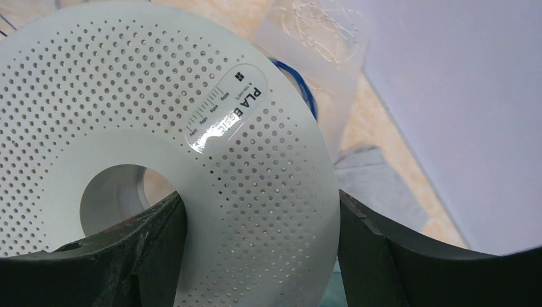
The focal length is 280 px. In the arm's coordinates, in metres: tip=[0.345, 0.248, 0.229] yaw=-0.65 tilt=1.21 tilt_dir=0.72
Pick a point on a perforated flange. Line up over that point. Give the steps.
Perforated flange: pixel (121, 71)
Spot straight below the gripper: (263, 193)
Gap right in the image ≈ -0.075 m
Gap up in the image ≈ 0.047 m
Image right, in the arm's axes = (cos(yaw), sin(yaw)) = (cos(-0.65), sin(-0.65)) = (0.796, -0.605)
Image up, in the arm's axes = (-sin(yaw), cos(yaw)) = (0.605, 0.796)
Move = gap right × image right + gap up × image up = -0.075 × (0.796, -0.605) + 0.047 × (0.605, 0.796) = (-0.031, 0.083) m
Target = tip + move = (0.345, 0.248) + (-0.031, 0.083) = (0.314, 0.331) m
Length of the move = √((-0.031)² + 0.083²) = 0.089 m
Already lined up (within 0.02 m)? 0.089 ≥ 0.02, so no
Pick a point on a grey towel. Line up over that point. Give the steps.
Grey towel: pixel (369, 179)
Spot straight below the gripper: (263, 193)
Gap right in the image ≈ 0.255 m
Gap up in the image ≈ 0.062 m
Image right, in the arm's axes = (cos(yaw), sin(yaw)) = (cos(-0.65), sin(-0.65)) = (0.796, -0.605)
Image up, in the arm's axes = (-sin(yaw), cos(yaw)) = (0.605, 0.796)
Move = gap right × image right + gap up × image up = 0.255 × (0.796, -0.605) + 0.062 × (0.605, 0.796) = (0.240, -0.105) m
Target = tip + move = (0.345, 0.248) + (0.240, -0.105) = (0.585, 0.143) m
Length of the move = √(0.240² + (-0.105)²) = 0.262 m
Already lined up (within 0.02 m)? 0.262 ≥ 0.02, so no
